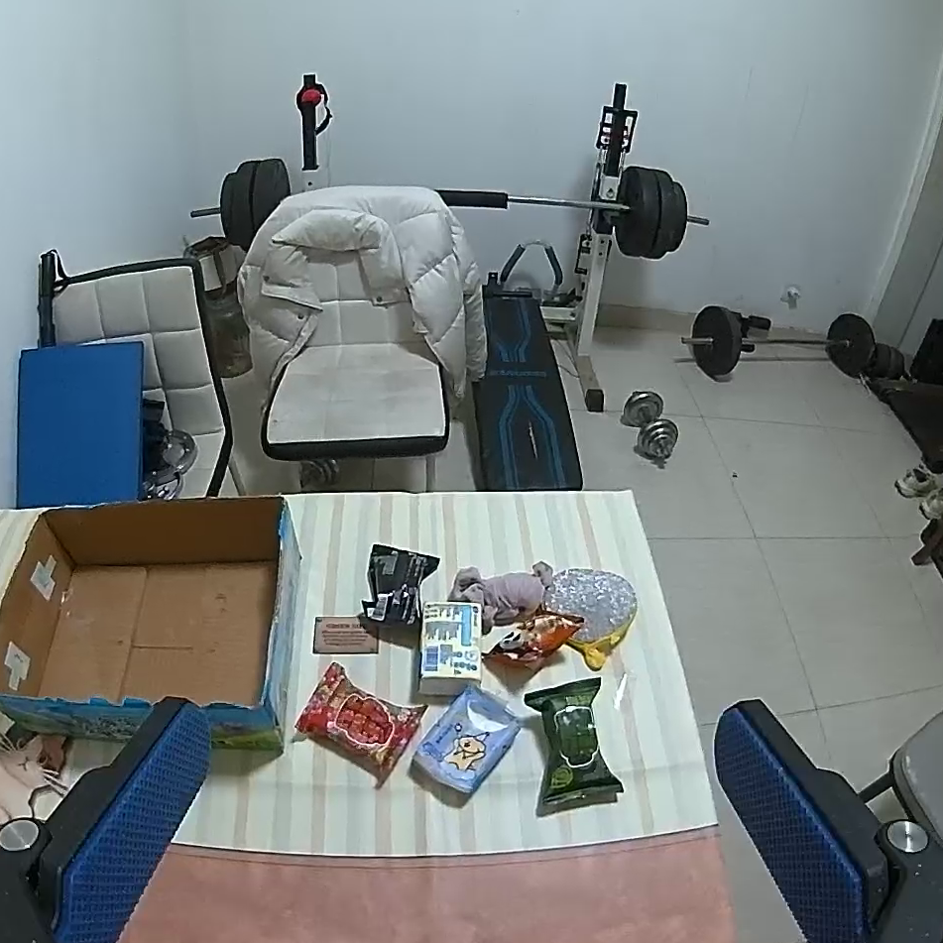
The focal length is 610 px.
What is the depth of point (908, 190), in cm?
182.9
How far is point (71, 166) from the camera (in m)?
1.03
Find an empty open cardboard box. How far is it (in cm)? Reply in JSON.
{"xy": [148, 610], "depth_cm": 65.4}
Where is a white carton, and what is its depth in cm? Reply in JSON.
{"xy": [452, 648], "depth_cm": 61.0}
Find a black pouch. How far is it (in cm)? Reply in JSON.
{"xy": [400, 580], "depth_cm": 69.0}
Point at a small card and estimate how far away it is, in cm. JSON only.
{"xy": [346, 634], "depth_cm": 66.2}
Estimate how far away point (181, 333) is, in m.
1.15
